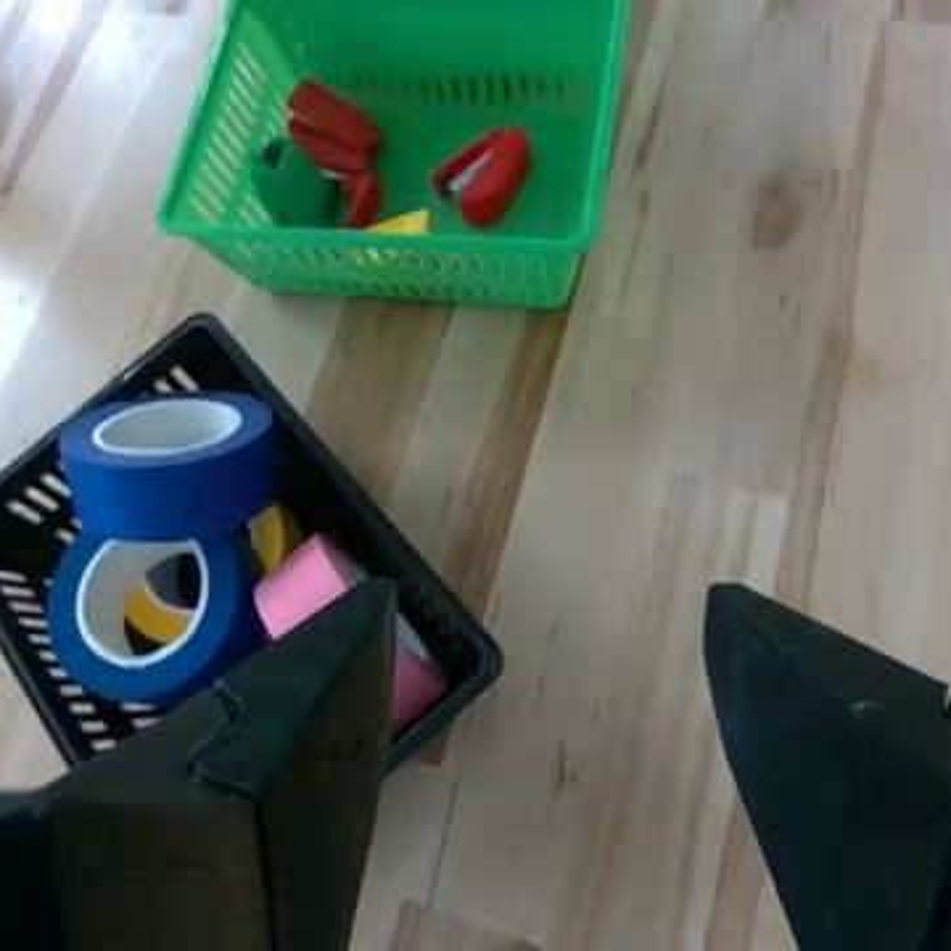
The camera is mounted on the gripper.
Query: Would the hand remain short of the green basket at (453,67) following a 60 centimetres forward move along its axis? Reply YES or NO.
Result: NO
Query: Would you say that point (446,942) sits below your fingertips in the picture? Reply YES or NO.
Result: YES.
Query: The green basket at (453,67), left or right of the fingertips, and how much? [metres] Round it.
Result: Probably 0.02 metres left.
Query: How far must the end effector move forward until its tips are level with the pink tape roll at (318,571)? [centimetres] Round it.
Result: About 12 centimetres along the axis.
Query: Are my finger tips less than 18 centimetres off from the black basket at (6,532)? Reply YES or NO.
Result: NO
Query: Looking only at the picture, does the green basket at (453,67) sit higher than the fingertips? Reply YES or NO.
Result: YES.
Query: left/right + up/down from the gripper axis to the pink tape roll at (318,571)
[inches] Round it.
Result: Go 2 inches left and 2 inches down.
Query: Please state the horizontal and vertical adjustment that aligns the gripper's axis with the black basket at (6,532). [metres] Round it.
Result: Go 0.17 metres left and 0.06 metres down.
